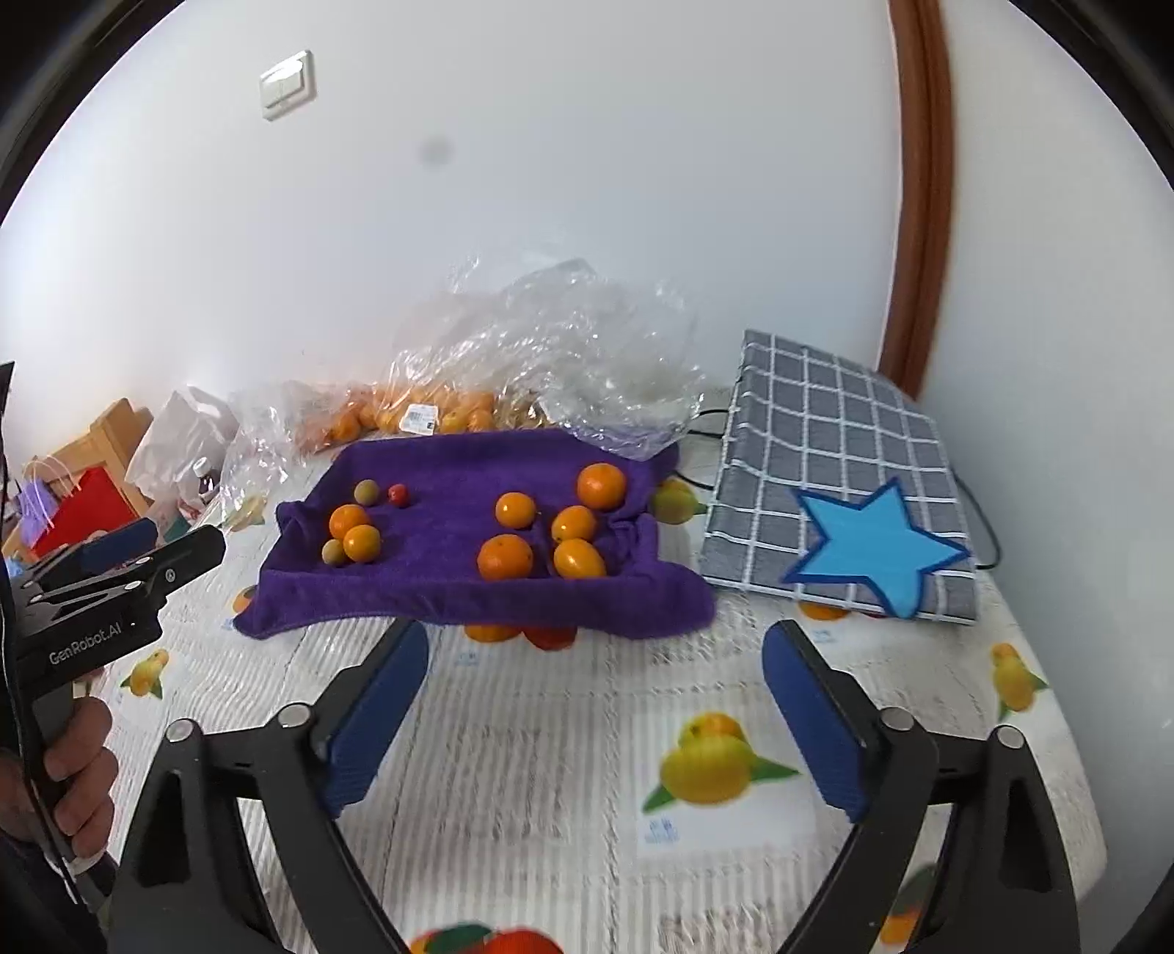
For a two-finger grasp, how wide is the orange @ (601, 485) in cm?
4.2 cm.
